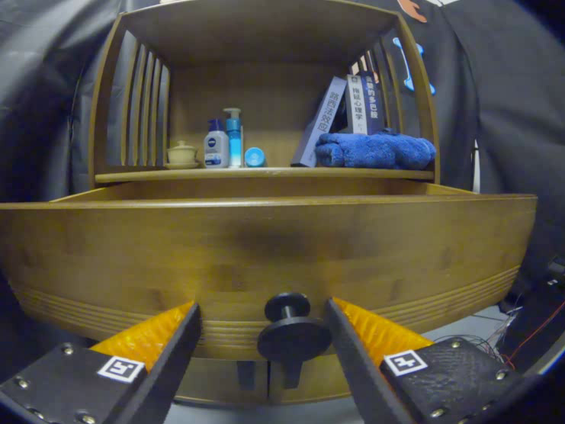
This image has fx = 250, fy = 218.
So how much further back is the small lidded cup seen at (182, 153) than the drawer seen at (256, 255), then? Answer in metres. 0.404m
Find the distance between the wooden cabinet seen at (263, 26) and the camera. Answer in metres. 0.393m
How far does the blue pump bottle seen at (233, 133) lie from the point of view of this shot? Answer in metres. 0.563m
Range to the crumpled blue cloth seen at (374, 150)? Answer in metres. 0.322m
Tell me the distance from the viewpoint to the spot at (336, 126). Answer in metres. 0.572m
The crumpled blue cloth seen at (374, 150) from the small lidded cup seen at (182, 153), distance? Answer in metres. 0.423m
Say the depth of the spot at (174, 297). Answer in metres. 0.132m
